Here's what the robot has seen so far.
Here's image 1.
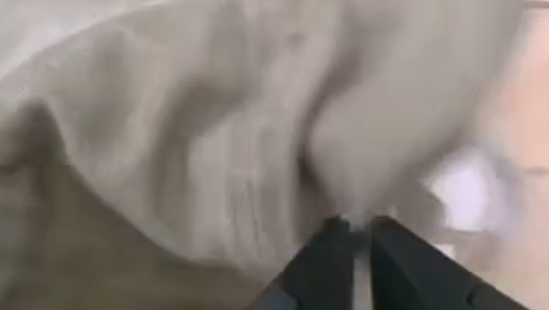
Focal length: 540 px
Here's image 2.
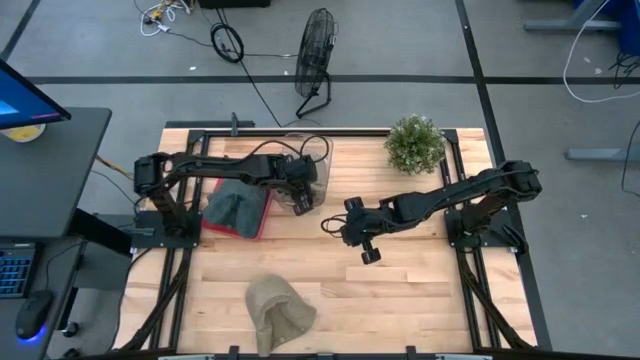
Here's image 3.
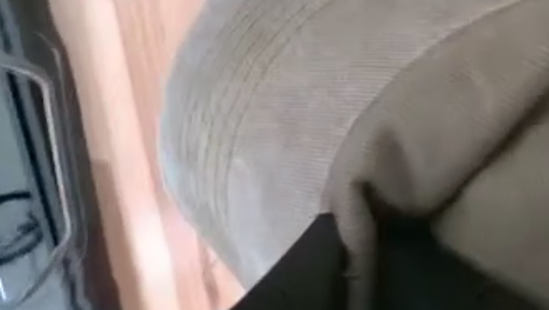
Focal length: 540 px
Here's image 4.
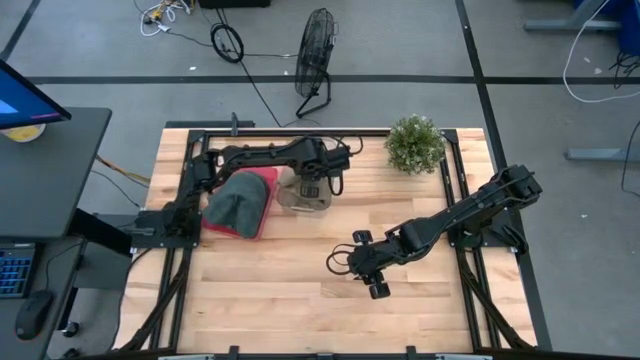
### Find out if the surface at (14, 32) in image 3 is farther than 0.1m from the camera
yes

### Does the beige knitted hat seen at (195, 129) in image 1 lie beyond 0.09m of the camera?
yes

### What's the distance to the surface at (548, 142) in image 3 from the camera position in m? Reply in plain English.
Maybe 0.087m.

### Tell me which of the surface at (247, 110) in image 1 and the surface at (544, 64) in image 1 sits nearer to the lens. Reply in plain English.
Pretty sure it's the surface at (247, 110) in image 1.

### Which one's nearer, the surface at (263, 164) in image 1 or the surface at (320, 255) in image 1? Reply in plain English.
The surface at (320, 255) in image 1, by the look of it.

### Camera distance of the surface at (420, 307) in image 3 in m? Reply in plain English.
0.074m.

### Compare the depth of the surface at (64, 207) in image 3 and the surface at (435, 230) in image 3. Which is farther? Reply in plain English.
The farther one is the surface at (64, 207) in image 3.

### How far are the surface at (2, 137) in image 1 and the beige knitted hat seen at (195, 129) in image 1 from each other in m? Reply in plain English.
Somewhere around 0.050m.

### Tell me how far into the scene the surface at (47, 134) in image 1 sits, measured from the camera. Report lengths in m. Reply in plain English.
Depth: 0.146m.

